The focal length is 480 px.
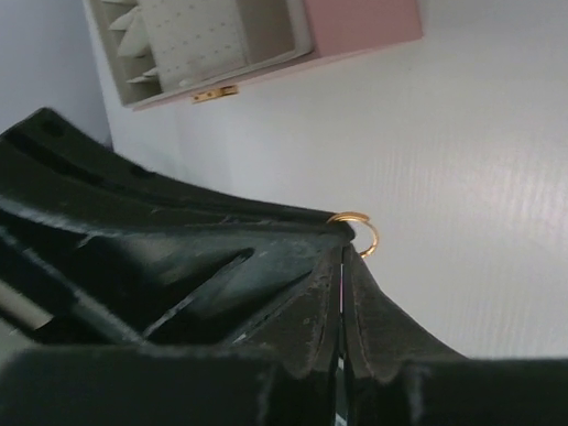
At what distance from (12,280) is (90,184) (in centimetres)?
3.6

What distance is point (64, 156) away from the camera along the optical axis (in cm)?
16.8

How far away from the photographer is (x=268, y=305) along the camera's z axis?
17.7cm

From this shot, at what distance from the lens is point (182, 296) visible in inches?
6.79

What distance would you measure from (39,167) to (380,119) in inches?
7.67

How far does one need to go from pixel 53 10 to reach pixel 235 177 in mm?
374

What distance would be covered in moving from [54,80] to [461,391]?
73.5 centimetres

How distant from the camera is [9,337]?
158 millimetres

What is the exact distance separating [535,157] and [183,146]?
15.07 inches

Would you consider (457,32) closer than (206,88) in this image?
Yes

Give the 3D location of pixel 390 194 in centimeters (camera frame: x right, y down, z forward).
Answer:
(7.0, -1.2, 30.6)

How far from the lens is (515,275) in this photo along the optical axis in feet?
0.822

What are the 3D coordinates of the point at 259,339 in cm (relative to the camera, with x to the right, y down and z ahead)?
(-0.4, 2.1, 8.1)

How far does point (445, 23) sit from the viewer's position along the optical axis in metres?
0.233

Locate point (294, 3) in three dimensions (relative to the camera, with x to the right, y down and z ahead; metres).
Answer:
(0.005, -0.088, 0.199)

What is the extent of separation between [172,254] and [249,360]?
13.7cm

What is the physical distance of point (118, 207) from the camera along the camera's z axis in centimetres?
16.0

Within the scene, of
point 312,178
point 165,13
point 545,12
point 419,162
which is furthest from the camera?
point 312,178

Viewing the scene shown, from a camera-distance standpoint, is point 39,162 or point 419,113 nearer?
point 39,162

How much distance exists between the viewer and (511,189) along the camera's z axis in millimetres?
235

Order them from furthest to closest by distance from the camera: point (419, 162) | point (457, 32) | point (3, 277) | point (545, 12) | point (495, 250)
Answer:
point (419, 162) > point (495, 250) > point (457, 32) > point (545, 12) > point (3, 277)

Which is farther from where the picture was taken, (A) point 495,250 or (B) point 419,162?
(B) point 419,162

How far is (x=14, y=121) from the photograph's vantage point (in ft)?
2.166
